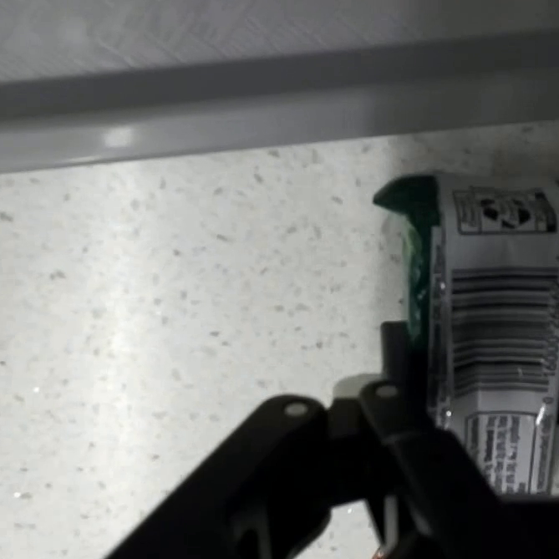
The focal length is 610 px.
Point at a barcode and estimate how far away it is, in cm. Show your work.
Location: (504, 299)
Opposite edges: (506, 268), (509, 390)
Span in the image = sqrt((509 - 506)**2 + (390 - 268)**2) = 122 px
Physical span ~ 3.0 cm
Depth = focal length * physical span / span in the image = 610 * 3.0 / 122 = 15.0 cm
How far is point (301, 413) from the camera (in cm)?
12.0
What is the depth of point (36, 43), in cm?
14.9
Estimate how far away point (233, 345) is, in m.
0.184
